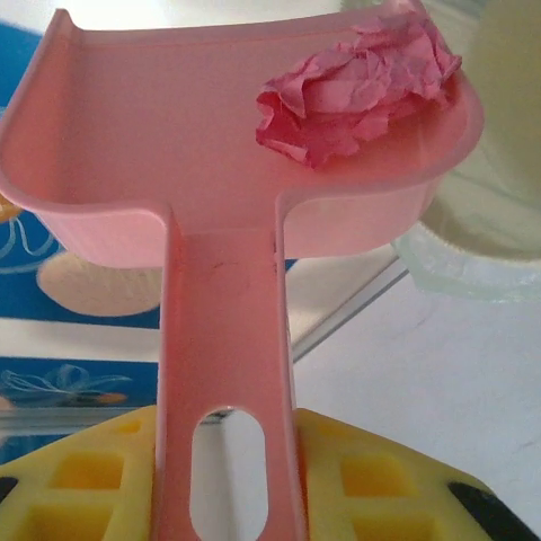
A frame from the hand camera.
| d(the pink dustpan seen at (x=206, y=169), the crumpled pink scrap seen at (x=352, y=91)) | 6 centimeters. |
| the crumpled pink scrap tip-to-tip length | 6 centimeters. |
